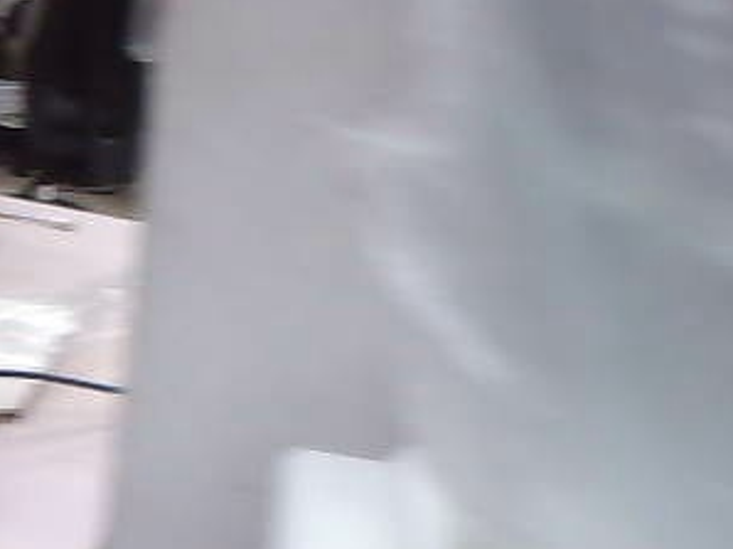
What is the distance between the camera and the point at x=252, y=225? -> 40.1 centimeters
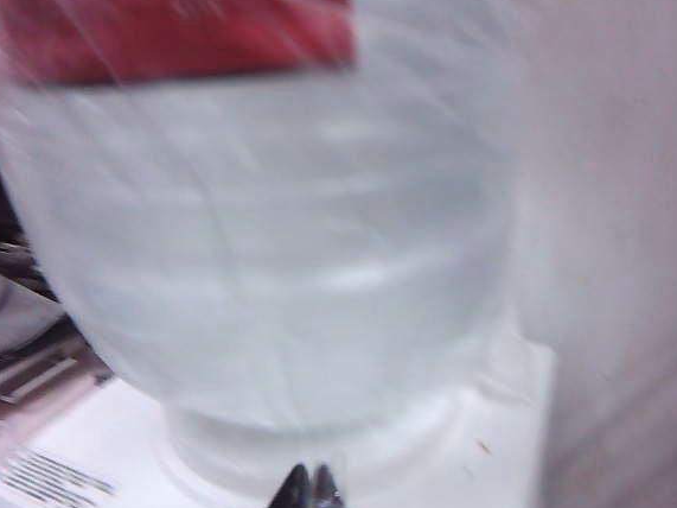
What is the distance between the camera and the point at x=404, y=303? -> 22.8 centimeters
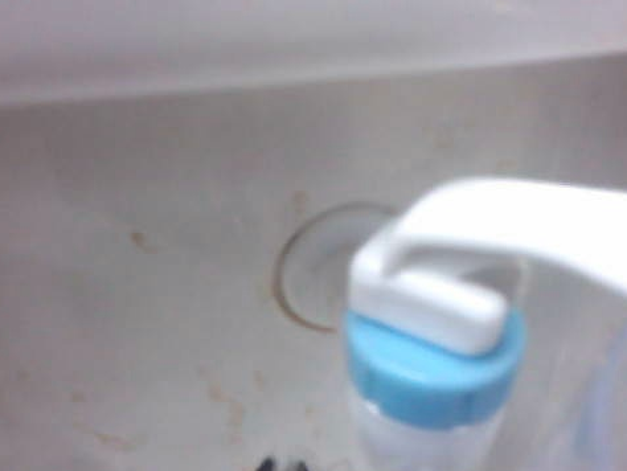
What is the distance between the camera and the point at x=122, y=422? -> 14.0 centimeters
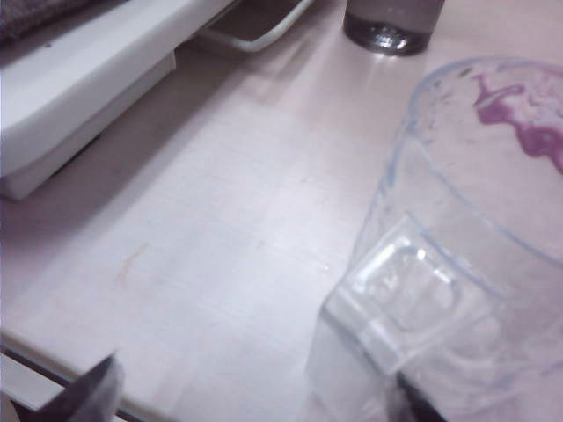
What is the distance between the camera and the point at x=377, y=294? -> 17.5 centimeters
